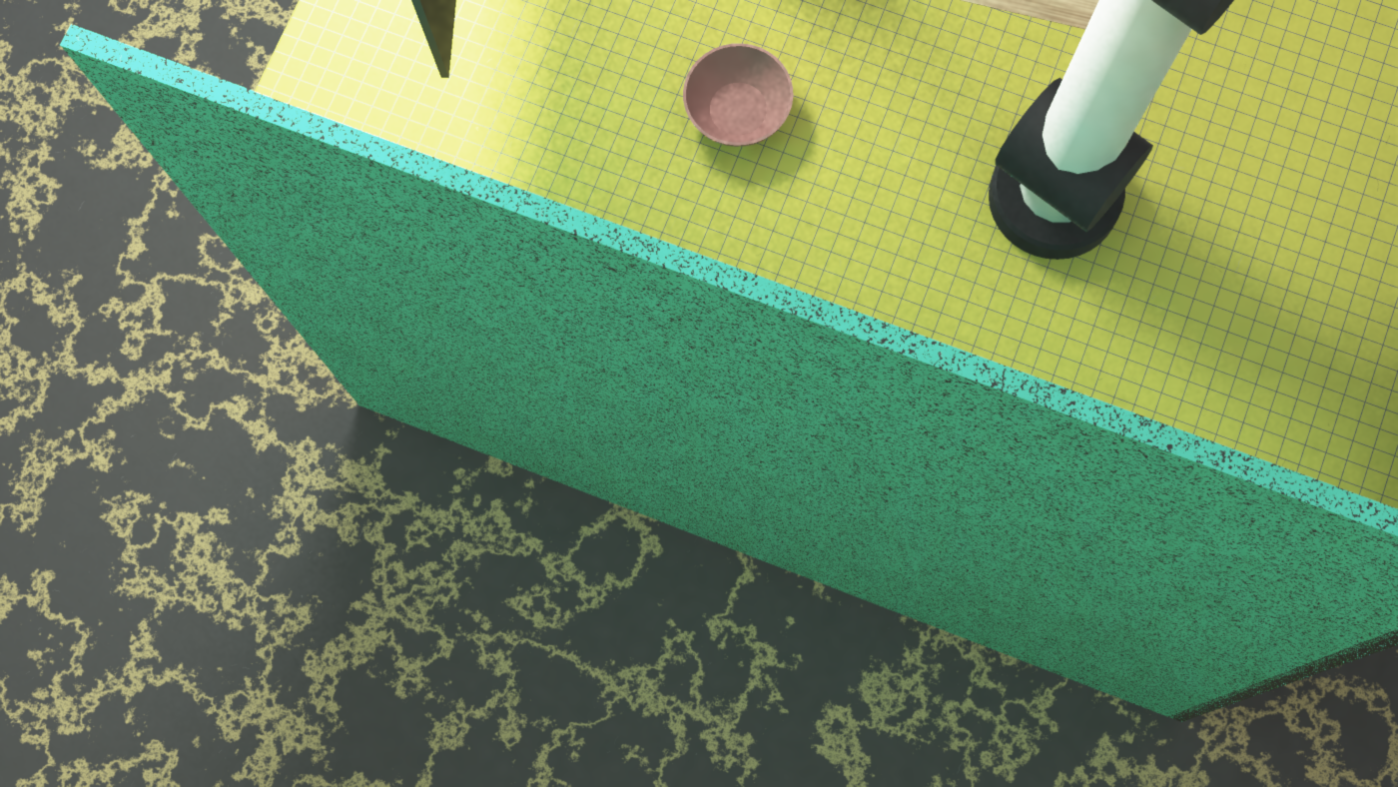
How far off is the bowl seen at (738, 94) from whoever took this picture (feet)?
Approximately 6.1 feet.
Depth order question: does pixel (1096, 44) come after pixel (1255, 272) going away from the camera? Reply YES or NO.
NO.
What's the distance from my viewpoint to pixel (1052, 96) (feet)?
The camera is 5.5 feet from pixel (1052, 96).
